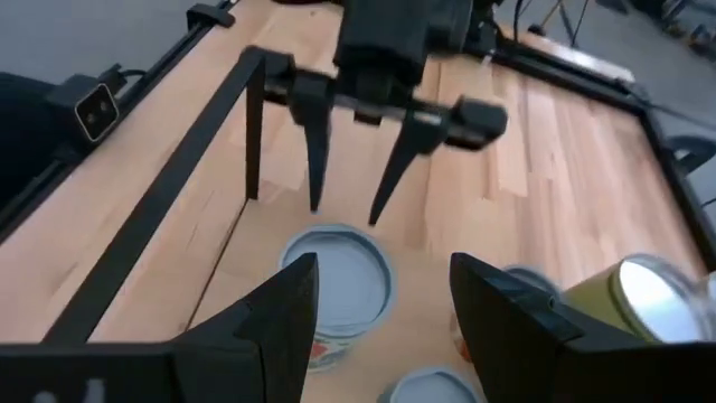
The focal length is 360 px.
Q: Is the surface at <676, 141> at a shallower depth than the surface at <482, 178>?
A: No.
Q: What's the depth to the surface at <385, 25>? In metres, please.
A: About 0.196 m.
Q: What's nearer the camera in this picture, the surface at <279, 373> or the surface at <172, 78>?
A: The surface at <279, 373>, it seems.
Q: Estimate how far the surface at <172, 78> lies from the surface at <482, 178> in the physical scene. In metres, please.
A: About 0.397 m.
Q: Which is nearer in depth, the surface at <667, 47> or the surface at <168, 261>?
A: The surface at <168, 261> is the nearer one.
